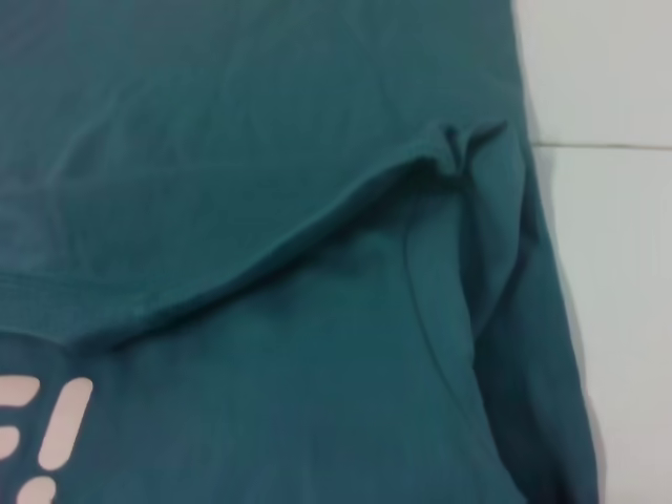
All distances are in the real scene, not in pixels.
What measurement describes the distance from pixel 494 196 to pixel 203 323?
13.8cm

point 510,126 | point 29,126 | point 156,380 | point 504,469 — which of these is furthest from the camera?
point 29,126

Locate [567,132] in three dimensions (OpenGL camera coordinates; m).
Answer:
(0.110, 0.060, -0.313)

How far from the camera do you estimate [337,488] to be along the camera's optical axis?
218 mm

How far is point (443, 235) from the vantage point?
0.908 ft

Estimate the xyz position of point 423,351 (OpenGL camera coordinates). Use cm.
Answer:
(3.2, -3.7, -24.8)

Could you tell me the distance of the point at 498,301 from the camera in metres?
0.260

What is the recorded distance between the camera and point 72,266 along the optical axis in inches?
11.48

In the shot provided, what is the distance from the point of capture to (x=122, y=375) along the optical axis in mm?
256

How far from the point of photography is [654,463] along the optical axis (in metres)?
0.220

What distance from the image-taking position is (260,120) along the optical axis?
340mm

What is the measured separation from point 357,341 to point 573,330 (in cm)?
8.5

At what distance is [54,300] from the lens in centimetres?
27.9

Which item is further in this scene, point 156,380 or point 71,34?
point 71,34

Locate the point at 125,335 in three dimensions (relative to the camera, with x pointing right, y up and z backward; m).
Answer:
(-0.090, -0.033, -0.265)

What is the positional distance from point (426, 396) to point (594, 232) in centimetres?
10.9

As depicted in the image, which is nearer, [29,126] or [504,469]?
[504,469]

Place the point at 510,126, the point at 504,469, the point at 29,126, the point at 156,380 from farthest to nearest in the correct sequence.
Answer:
the point at 29,126 → the point at 510,126 → the point at 156,380 → the point at 504,469

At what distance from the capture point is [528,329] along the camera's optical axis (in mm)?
251

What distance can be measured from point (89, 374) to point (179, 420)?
0.150 feet

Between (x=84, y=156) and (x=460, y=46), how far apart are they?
214 mm

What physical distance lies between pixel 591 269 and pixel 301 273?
12.2cm

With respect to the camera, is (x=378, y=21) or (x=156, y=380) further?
(x=378, y=21)
